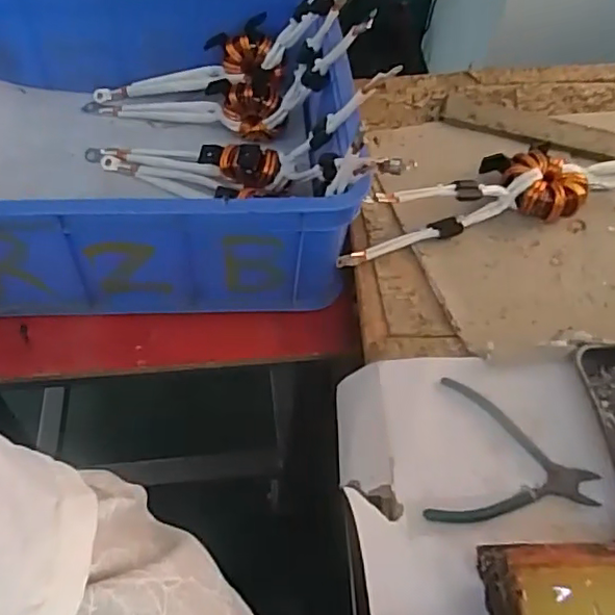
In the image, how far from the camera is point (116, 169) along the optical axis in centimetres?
84.4

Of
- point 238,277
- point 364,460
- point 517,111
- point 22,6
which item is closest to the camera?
point 364,460

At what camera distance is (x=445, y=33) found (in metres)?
1.84

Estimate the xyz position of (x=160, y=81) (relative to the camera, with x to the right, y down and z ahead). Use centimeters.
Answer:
(-23.4, -36.3, 90.1)

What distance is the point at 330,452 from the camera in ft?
3.57

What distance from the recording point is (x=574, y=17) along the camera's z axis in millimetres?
1485

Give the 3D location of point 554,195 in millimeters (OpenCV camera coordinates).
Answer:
(297, -147, 760)

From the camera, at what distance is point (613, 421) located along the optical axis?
0.62m

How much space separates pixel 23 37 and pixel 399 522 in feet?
2.64

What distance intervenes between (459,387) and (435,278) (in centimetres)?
15.3

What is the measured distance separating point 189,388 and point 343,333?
52.3 centimetres

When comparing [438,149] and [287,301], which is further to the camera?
[438,149]

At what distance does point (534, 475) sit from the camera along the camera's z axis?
58.9 centimetres

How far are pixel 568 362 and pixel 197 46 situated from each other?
64.1 cm

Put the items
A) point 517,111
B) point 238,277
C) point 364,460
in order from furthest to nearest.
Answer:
point 517,111, point 238,277, point 364,460

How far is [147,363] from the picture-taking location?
0.71 meters

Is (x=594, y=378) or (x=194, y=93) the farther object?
(x=194, y=93)

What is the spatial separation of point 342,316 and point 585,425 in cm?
26.7

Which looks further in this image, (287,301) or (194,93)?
(194,93)

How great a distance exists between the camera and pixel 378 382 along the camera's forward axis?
63.4 cm

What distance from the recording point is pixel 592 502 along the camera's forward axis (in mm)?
581

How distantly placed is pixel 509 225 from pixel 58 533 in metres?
0.67

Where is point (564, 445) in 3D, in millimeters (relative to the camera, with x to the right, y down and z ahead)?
(226, 113, 603)
